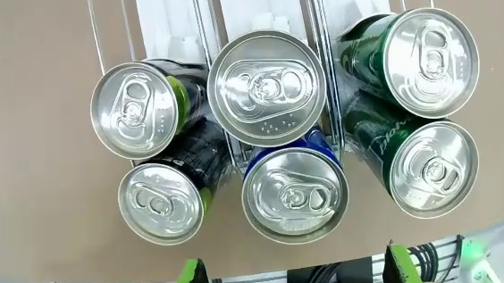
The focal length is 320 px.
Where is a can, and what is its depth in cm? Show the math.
Position in the image: (267, 82)
Edges: (225, 47), (308, 129)
Size in the image = sqrt((308 - 225)^2 + (129 - 47)^2) = 117 px
Actual size: about 5.1 cm
Depth = focal length * actual size / size in the image = 320 * 5.1 / 117 = 13.9 cm
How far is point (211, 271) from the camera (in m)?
0.34
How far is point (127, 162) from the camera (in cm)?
30.0
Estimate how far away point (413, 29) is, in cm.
12.6
